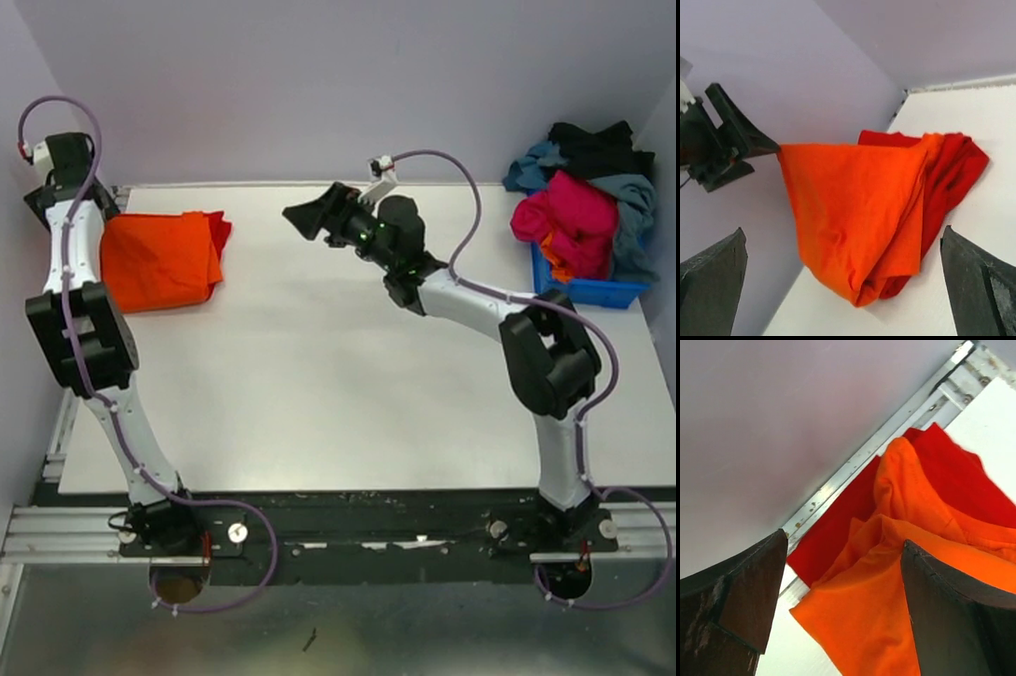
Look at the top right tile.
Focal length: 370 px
To line up with the red shirt at (958, 169), the gripper must shift right.
The red shirt at (958, 169) sits 42.8 cm from the camera.
